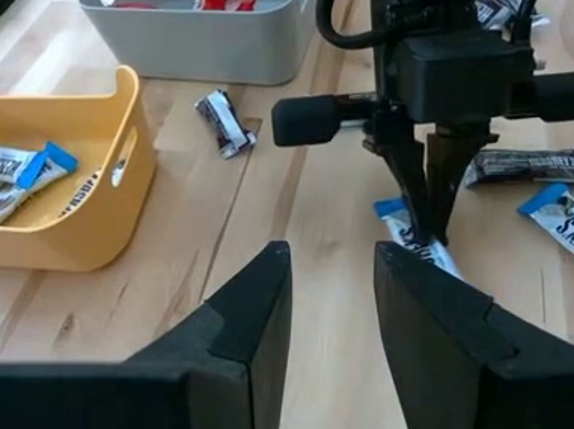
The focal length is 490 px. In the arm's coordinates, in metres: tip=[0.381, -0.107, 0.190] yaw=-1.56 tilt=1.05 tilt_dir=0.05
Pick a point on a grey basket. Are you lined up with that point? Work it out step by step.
Grey basket: pixel (180, 42)
Where the gripper would land, going straight down: below the image
Error right in the image ≈ -0.115 m
Error up in the image ≈ 0.297 m
Image right, in the arm's axes = (cos(yaw), sin(yaw)) = (cos(-1.56), sin(-1.56)) = (0.011, -1.000)
Image up, in the arm's axes = (-sin(yaw), cos(yaw)) = (1.000, 0.011)
Move = error right × image right + error up × image up = -0.115 × (0.011, -1.000) + 0.297 × (1.000, 0.011) = (0.296, 0.118) m
Goal = tip + move = (0.381, -0.107) + (0.296, 0.118) = (0.677, 0.011) m
Length of the move = √(0.296² + 0.118²) = 0.319 m
Lined up (within 0.02 m)? 0.319 ≥ 0.02, so no
